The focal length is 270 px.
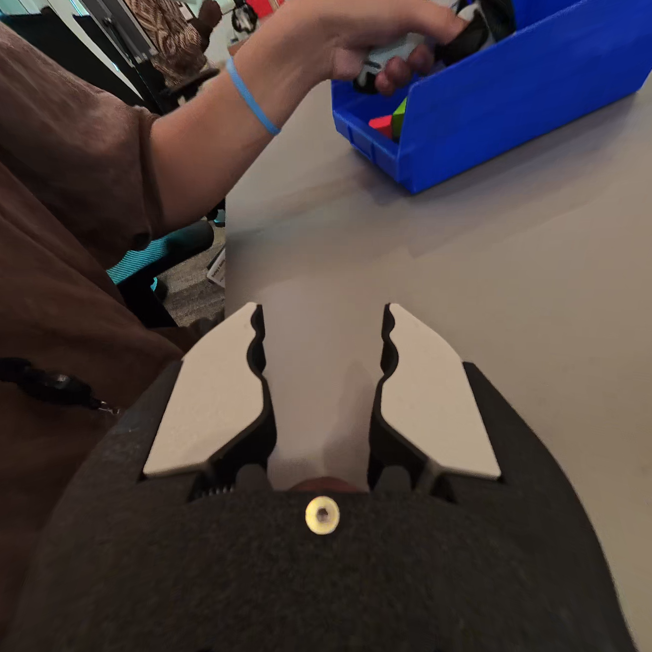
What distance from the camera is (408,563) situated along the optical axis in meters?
0.04

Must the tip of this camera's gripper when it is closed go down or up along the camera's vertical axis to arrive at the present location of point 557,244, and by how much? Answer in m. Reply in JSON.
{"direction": "up", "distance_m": 0.055}

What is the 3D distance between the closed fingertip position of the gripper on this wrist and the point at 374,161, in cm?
26.3

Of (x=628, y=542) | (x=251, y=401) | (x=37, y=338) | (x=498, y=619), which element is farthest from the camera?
(x=37, y=338)

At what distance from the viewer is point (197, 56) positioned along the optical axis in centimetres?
157.9

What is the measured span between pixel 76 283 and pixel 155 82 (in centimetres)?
201.6

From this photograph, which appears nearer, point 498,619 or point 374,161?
point 498,619

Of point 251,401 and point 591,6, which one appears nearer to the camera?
point 251,401

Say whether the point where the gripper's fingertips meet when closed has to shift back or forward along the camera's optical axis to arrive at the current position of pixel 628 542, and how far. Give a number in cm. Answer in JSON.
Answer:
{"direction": "back", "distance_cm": 2.2}

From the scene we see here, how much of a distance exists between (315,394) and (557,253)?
0.22m

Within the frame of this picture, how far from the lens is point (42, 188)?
0.24 meters

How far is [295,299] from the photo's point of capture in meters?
0.27

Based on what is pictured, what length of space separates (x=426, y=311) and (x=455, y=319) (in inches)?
0.89

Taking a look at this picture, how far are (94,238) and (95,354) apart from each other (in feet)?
0.49

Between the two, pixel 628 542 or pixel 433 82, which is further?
pixel 433 82

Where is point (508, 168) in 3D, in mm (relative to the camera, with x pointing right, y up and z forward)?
(192, 165, 287)

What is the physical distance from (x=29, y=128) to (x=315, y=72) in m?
0.25

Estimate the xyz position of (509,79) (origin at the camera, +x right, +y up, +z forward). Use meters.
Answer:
(0.160, 0.216, 0.240)

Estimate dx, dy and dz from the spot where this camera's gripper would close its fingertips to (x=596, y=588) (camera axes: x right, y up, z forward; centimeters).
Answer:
(4.5, -5.3, -9.9)

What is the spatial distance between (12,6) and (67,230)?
494.2cm

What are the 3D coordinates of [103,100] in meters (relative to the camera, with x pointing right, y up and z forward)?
(-0.216, 0.219, 0.265)

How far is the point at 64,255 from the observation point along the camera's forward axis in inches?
9.18

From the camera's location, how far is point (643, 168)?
0.24 metres

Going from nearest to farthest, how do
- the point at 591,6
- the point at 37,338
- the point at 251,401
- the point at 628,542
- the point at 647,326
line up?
the point at 251,401, the point at 628,542, the point at 647,326, the point at 37,338, the point at 591,6

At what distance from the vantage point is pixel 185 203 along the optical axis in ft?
1.04

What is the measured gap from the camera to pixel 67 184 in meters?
0.25

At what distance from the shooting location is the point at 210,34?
157.1 cm
